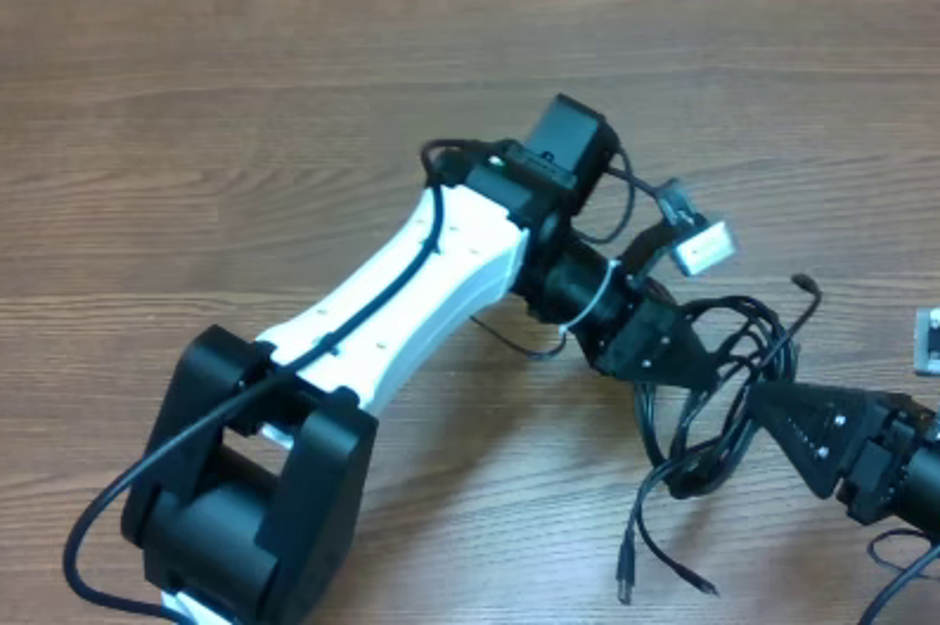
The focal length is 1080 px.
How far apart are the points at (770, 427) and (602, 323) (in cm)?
13.2
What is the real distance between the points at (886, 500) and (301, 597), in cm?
33.7
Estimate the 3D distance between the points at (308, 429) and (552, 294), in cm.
27.9
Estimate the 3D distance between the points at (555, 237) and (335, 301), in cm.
16.7
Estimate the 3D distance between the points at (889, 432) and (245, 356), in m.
0.35
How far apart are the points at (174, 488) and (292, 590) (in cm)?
7.1
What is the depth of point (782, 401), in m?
0.66
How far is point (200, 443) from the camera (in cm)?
48.2
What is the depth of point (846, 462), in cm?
61.8
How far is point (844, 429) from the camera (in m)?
0.63
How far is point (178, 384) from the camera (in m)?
0.48
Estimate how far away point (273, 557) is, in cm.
48.1
